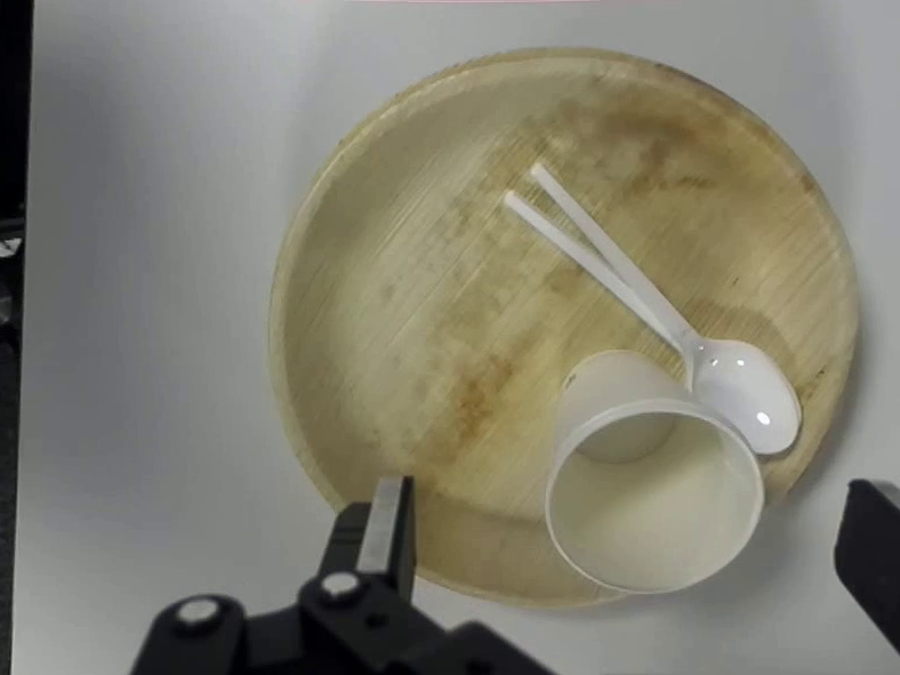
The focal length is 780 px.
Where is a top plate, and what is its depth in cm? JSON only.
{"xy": [438, 318], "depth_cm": 35.7}
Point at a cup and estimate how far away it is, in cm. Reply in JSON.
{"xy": [656, 487], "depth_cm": 35.0}
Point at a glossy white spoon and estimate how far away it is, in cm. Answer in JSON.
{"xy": [732, 372], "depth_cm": 34.2}
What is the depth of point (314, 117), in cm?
35.9
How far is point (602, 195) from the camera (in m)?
0.328
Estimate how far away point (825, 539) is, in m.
0.407
